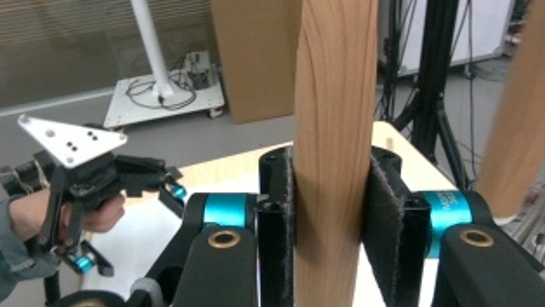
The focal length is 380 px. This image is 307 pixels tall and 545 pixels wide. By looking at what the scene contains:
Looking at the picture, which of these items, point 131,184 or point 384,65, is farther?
point 384,65

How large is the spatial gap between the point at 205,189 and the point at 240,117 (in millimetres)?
1446

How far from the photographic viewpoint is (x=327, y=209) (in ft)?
0.295

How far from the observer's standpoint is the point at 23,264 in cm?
46.5

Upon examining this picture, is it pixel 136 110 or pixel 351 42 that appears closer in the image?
pixel 351 42

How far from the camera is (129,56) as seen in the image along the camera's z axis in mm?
2569

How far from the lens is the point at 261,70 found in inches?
77.44

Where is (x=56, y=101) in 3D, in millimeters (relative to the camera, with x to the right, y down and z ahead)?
(-1445, -348, 2587)

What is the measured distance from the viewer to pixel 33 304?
128.2cm

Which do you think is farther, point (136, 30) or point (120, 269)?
point (136, 30)

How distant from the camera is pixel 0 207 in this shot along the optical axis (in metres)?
0.459

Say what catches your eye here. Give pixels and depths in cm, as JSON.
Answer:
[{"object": "wooden handle", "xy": [335, 104], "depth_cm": 8.1}]

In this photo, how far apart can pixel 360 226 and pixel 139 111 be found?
2217 millimetres

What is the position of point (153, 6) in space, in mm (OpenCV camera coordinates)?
(-724, -901, 2355)

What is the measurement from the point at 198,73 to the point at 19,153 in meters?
1.057

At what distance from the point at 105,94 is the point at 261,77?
1.256m

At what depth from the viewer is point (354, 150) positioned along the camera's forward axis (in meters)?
0.085

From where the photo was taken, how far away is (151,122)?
2.209 metres
